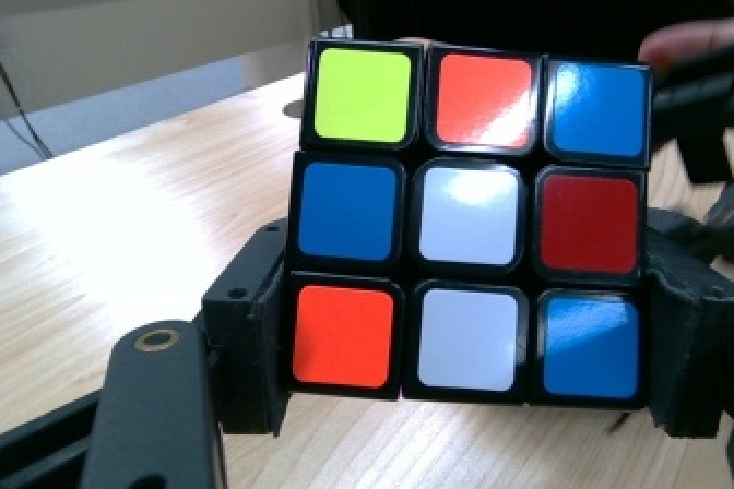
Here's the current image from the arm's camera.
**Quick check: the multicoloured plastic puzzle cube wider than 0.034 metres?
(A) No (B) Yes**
B

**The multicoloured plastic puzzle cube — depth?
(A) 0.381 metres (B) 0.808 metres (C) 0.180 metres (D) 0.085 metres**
D

